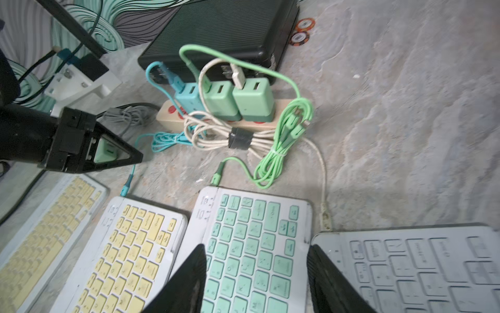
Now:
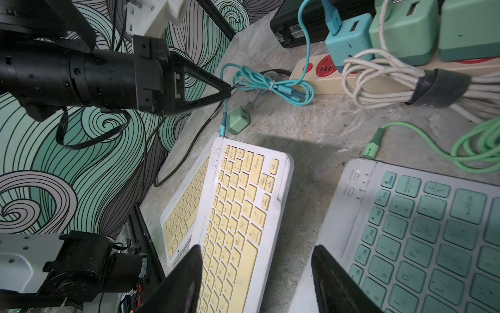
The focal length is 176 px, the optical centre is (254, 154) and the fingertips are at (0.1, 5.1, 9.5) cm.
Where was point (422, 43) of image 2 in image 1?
[230, 110]
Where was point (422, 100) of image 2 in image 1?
[234, 146]
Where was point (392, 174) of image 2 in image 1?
[226, 195]
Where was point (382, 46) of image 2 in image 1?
[206, 109]
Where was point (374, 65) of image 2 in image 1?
[201, 122]
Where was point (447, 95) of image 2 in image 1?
[244, 143]
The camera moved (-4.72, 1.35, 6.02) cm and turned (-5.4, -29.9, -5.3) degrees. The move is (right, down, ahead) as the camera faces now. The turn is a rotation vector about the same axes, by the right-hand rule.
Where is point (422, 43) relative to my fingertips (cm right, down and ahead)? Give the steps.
In image 1: (230, 110)
Lens distortion: small
Without the rotation = (230, 110) rotated by (5.4, 29.9, 5.3) degrees = (332, 90)
Disparity in x = 332 − 422 = -90 px
Pixels from centre = 332 − 254 = 78 px
Depth = (focal length × move right − pixels from centre × move ahead) ÷ disparity = (176 × (-4.72) − 78 × 6.02) ÷ (-90) = (-830.72 − 469.56) ÷ (-90) = -1300.28 ÷ (-90) = 14.4 cm
Right of the camera ≈ 13.8 cm
Down from the camera ≈ -8.5 cm
Offset = (right, down, depth) − fingertips = (13.8, -8.5, 14.4) − (0.1, 5.1, 9.5) = (13.7, -13.6, 4.9) cm
Would the fingertips close on that exact spot? no
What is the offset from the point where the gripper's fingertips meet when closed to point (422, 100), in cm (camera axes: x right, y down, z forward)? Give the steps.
In image 1: (234, 146)
Lens distortion: small
Without the rotation = (234, 146) rotated by (5.4, 29.9, 5.3) degrees = (332, 130)
Disparity in x = 332 − 422 = -90 px
Pixels from centre = 332 − 254 = 78 px
Depth = (focal length × move right − pixels from centre × move ahead) ÷ disparity = (176 × (-4.72) − 78 × 6.02) ÷ (-90) = (-830.72 − 469.56) ÷ (-90) = -1300.28 ÷ (-90) = 14.4 cm
Right of the camera ≈ 13.8 cm
Down from the camera ≈ -4.1 cm
Offset = (right, down, depth) − fingertips = (13.8, -4.1, 14.4) − (0.1, 5.1, 9.5) = (13.7, -9.2, 4.9) cm
Would the fingertips close on that exact spot? no
